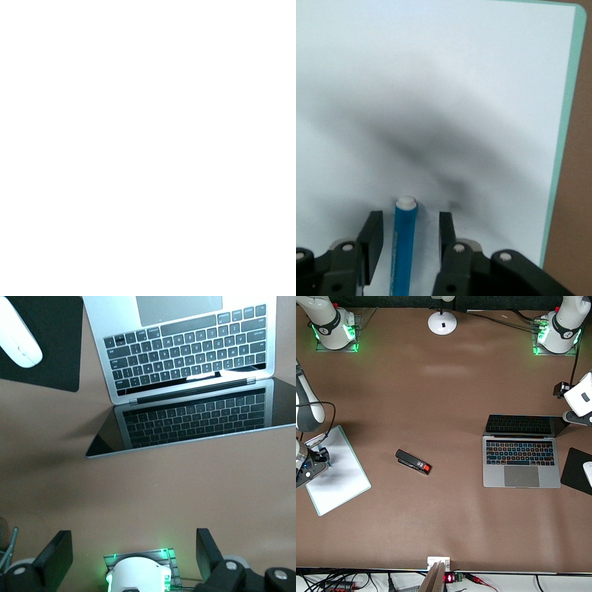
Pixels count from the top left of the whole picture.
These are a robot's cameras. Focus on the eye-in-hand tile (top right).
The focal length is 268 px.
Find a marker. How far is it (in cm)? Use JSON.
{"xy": [404, 241], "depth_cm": 19.7}
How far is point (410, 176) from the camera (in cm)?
20.3
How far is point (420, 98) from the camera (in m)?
0.20
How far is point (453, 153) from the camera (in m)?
0.20
